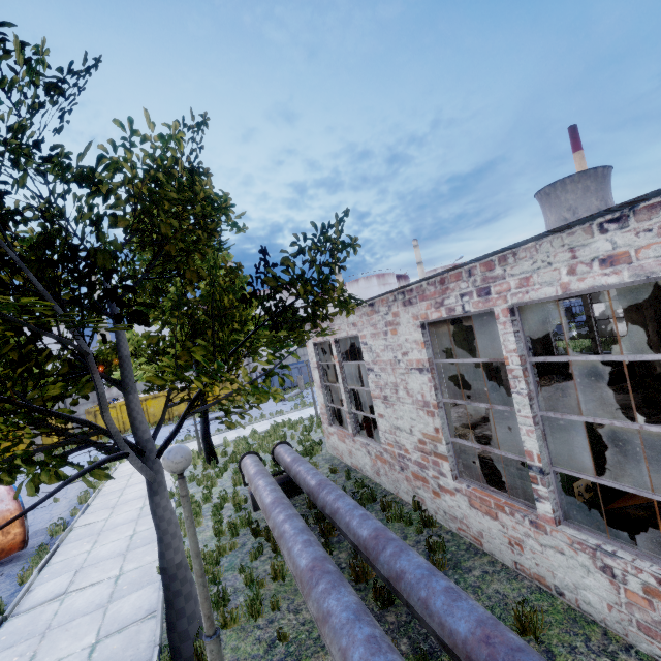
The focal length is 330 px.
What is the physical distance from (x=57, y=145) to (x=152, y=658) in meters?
7.70

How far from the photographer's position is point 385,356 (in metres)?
7.82

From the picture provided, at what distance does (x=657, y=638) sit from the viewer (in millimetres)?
3711

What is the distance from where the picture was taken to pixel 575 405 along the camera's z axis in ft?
39.6

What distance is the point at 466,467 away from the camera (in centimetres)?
905

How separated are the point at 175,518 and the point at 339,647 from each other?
298cm

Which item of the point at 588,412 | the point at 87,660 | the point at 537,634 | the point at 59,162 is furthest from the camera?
the point at 588,412

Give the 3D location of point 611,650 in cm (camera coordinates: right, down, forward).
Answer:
(336, 382, 395)

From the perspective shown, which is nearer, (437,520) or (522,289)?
(522,289)

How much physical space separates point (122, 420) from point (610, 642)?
30700 millimetres

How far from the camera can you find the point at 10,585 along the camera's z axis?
8.02m

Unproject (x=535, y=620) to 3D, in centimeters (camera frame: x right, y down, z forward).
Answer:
(257, 364, 415)

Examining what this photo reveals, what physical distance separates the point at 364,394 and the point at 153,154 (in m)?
10.7

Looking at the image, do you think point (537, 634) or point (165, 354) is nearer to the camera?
point (537, 634)

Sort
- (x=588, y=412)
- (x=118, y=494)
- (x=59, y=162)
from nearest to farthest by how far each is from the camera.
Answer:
(x=59, y=162) → (x=588, y=412) → (x=118, y=494)

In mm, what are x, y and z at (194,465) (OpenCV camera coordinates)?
(-5721, 5678, 13922)

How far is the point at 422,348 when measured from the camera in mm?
6523

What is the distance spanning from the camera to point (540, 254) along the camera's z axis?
4125 mm

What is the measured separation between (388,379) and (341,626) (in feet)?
16.2

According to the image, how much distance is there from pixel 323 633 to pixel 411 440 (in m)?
4.29

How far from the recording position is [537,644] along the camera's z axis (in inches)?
165

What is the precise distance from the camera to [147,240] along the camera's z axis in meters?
13.7

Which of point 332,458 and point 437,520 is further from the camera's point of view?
point 332,458
